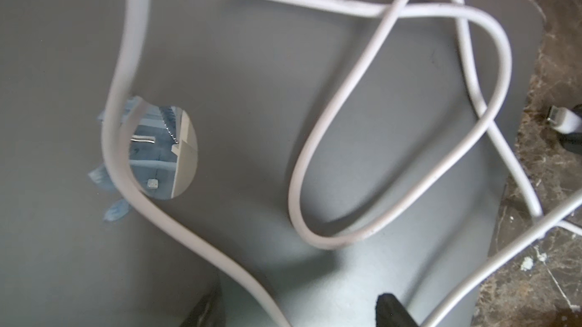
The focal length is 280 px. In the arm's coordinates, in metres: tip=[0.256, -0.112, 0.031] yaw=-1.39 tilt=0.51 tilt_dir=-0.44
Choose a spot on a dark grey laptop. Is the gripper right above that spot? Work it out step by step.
Dark grey laptop: pixel (28, 30)
Going straight down, the gripper lands at: (288, 294)
Offset right in the image ≈ -0.073 m
Offset up in the image ≈ 0.083 m
Image right, in the arm's axes = (cos(yaw), sin(yaw)) = (cos(-1.39), sin(-1.39)) = (0.180, -0.984)
Image up, in the arm's axes = (-sin(yaw), cos(yaw)) = (0.984, 0.180)
Move = offset right × image right + offset up × image up = -0.073 × (0.180, -0.984) + 0.083 × (0.984, 0.180) = (0.069, 0.087) m
Goal = tip + move = (0.256, -0.112) + (0.069, 0.087) = (0.325, -0.025) m
Distance to move = √(0.069² + 0.087²) = 0.111 m
Lined up (within 0.02 m)? 0.111 ≥ 0.02, so no
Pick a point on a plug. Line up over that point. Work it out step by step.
Plug: pixel (564, 120)
Going straight down, the gripper lands at: (288, 294)
Offset right in the image ≈ 0.162 m
Offset up in the image ≈ 0.061 m
Image right, in the arm's axes = (cos(yaw), sin(yaw)) = (cos(-1.39), sin(-1.39)) = (0.180, -0.984)
Image up, in the arm's axes = (-sin(yaw), cos(yaw)) = (0.984, 0.180)
Move = offset right × image right + offset up × image up = 0.162 × (0.180, -0.984) + 0.061 × (0.984, 0.180) = (0.089, -0.148) m
Goal = tip + move = (0.256, -0.112) + (0.089, -0.148) = (0.345, -0.260) m
Distance to move = √(0.089² + (-0.148)²) = 0.173 m
Lined up to begin with (within 0.02 m)? 0.173 ≥ 0.02, so no
